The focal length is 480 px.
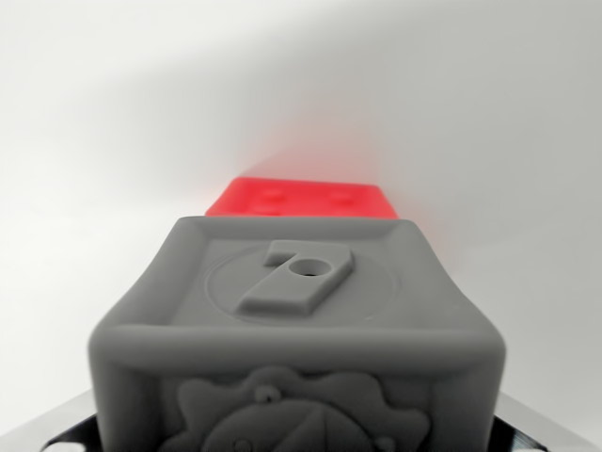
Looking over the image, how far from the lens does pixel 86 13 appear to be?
0.159m

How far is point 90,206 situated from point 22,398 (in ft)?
0.305

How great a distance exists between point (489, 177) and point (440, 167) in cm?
1.9

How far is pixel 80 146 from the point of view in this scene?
0.171 m

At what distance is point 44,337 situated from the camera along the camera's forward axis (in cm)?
19.4

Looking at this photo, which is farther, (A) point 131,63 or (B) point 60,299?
(B) point 60,299

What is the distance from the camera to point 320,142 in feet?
0.561

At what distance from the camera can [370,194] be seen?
16.7 centimetres

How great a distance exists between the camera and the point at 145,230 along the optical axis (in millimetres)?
181

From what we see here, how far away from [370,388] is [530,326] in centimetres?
14.7

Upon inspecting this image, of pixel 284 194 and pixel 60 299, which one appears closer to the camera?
pixel 284 194

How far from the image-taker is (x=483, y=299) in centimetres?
18.9

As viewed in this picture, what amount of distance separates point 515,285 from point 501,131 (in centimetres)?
6.1

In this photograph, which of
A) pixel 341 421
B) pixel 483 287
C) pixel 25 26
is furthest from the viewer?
pixel 483 287

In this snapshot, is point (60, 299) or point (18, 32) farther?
point (60, 299)

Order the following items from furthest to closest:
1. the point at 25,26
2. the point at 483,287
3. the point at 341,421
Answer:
1. the point at 483,287
2. the point at 25,26
3. the point at 341,421

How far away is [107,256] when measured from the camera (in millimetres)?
184

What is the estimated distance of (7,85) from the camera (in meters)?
0.165

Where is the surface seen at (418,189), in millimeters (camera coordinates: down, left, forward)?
(-14, -41, 176)

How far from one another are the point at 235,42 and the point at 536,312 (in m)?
0.153

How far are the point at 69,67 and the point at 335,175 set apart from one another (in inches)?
3.89

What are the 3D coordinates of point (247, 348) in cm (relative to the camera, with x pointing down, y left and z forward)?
(1.7, 0.9, 6.8)

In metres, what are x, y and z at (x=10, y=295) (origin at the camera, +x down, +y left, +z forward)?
(0.026, 0.117, 0.189)
